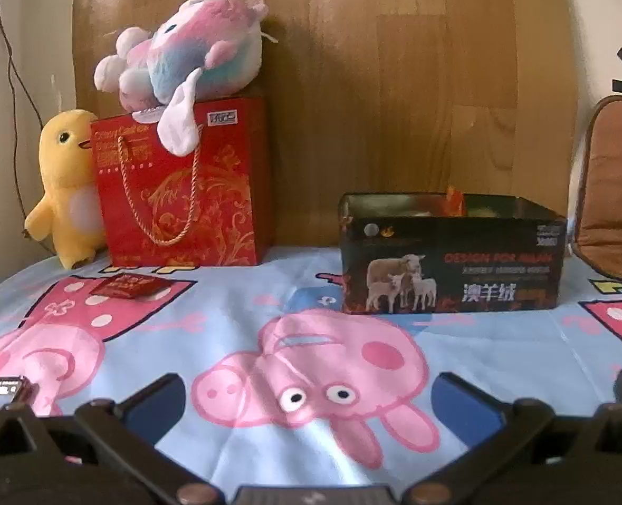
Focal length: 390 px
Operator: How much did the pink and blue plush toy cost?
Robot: I can't tell from the photo.
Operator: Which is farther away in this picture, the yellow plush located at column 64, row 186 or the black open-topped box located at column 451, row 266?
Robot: the yellow plush
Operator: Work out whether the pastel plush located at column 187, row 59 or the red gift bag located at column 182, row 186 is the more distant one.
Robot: the red gift bag
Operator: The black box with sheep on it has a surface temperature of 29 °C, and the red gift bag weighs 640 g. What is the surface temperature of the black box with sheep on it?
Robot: The black box's surface temperature is 29 °C.
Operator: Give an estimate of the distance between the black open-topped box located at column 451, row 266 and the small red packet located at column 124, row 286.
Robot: 33.0 centimeters
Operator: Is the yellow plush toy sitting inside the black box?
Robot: No, it isn't.
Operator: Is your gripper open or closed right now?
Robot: My gripper is open.
